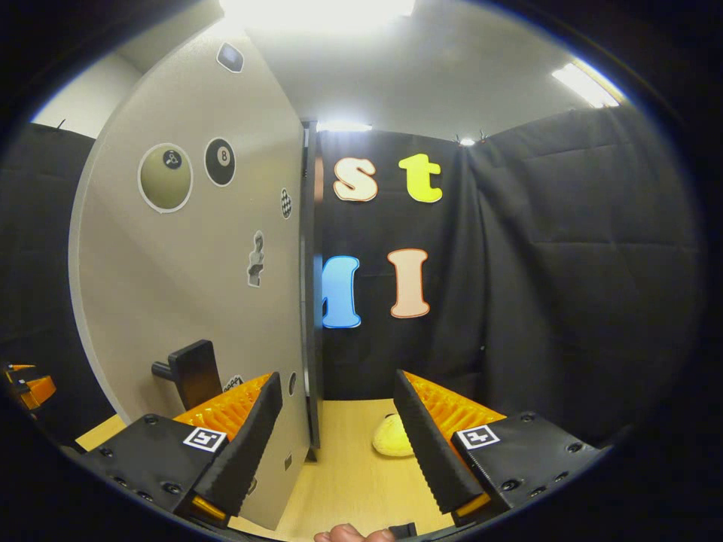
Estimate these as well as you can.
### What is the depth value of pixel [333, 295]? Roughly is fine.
Somewhere near 86cm.

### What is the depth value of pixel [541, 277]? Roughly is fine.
Somewhere near 65cm.

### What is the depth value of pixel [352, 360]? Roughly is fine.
Somewhere near 88cm.

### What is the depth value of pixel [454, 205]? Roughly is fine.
Somewhere near 99cm.

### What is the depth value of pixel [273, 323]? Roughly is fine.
Somewhere near 28cm.

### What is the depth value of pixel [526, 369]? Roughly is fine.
Somewhere near 62cm.

